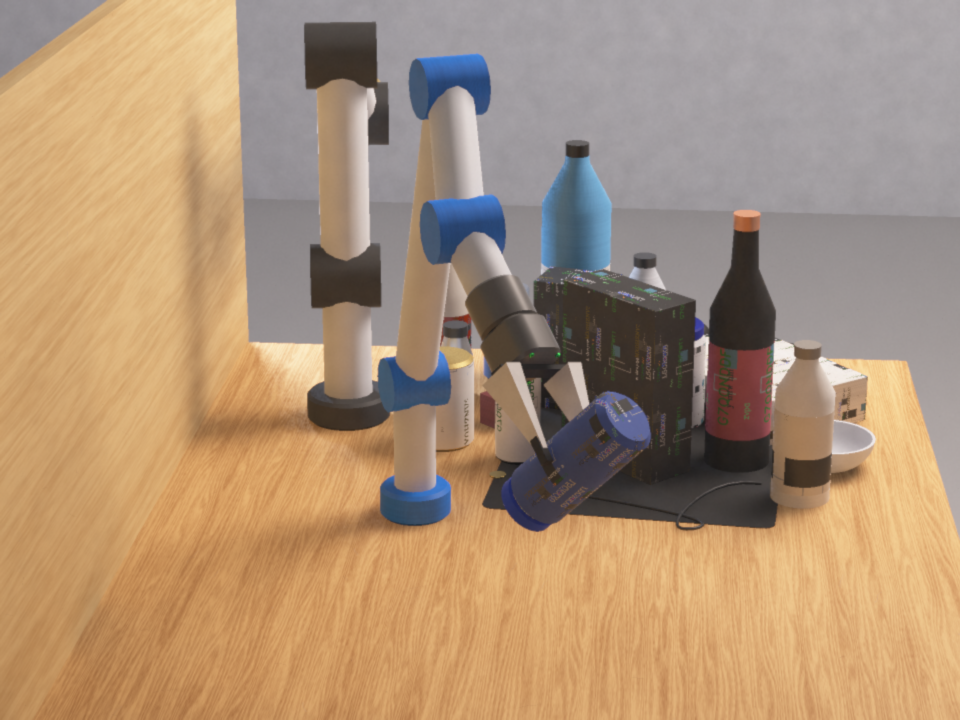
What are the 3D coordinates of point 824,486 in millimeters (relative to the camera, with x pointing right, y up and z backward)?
(384, -141, -2404)

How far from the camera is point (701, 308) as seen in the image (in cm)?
526.6

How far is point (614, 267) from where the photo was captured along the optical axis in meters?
5.583

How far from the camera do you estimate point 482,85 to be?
209.8 centimetres

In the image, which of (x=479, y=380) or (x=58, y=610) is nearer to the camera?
(x=58, y=610)

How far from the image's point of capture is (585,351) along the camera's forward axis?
2.501 metres

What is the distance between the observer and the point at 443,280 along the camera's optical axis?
2241 mm

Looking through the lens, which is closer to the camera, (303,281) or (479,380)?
(479,380)

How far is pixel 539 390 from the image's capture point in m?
2.504

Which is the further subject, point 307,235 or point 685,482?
point 307,235

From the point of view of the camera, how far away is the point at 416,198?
218.5cm

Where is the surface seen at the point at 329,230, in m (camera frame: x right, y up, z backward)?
(-0.179, 0.154, -2.571)

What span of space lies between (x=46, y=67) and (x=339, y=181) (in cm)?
65.3

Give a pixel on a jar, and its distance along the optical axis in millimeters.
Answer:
(577, 461), 1881 millimeters

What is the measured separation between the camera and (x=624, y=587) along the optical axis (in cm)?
221.5

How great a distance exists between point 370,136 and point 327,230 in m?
0.166

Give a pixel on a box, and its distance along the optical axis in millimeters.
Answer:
(636, 359), 2435 millimeters

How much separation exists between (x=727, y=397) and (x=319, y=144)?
0.567 m

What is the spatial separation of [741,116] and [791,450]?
3.712 m
